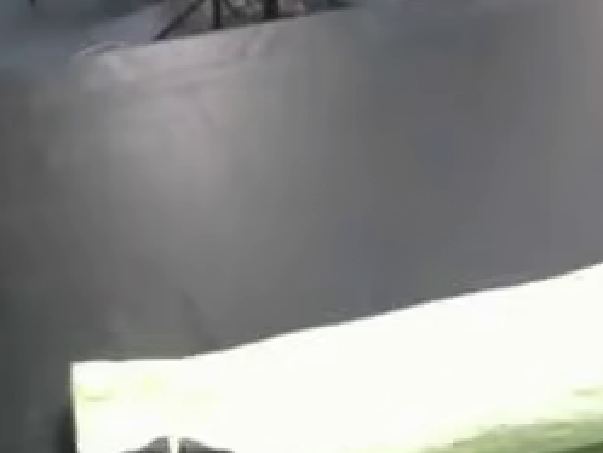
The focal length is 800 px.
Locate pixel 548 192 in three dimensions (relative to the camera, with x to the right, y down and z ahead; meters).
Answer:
(0.124, -0.017, 0.444)

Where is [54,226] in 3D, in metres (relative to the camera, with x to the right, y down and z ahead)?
(-0.133, 0.000, 0.413)

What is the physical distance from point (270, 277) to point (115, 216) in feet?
0.323

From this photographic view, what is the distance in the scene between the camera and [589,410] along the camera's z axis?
0.284 meters

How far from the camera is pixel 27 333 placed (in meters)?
0.343

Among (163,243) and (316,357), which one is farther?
(163,243)

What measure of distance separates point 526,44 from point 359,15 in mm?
126

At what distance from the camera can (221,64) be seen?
22.76 inches

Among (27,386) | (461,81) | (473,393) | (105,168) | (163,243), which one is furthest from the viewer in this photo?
(461,81)

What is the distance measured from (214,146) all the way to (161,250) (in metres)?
0.107

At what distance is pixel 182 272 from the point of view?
1.254ft

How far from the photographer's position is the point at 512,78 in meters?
0.555

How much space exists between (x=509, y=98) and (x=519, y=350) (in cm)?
27.0

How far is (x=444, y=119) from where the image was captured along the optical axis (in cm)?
51.0

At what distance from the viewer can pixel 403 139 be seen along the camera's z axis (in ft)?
1.610

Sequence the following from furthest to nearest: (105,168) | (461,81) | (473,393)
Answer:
(461,81), (105,168), (473,393)

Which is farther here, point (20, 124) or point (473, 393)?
point (20, 124)

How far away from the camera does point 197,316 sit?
357mm

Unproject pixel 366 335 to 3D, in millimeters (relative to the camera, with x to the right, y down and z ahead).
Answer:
(23, 41, 308)

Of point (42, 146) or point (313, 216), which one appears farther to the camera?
point (42, 146)

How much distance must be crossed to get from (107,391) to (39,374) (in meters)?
0.052

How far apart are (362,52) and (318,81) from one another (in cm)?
5.6

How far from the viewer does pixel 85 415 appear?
279 millimetres
